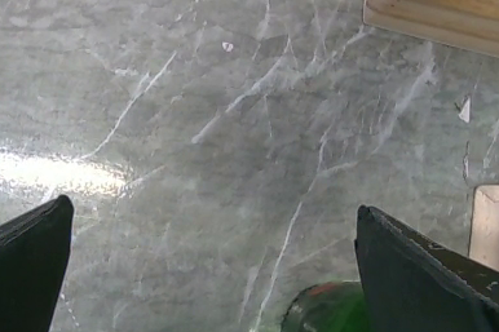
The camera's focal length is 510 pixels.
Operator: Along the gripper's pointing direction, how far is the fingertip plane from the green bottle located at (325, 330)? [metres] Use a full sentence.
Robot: The approach depth from the fingertips to the green bottle located at (325, 330) is about 0.011 metres.
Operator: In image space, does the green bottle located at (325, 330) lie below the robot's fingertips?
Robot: Yes.
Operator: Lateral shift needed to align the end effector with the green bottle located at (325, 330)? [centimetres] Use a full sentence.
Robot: To line the gripper up with the green bottle located at (325, 330), it needs to move 5.1 centimetres to the right.
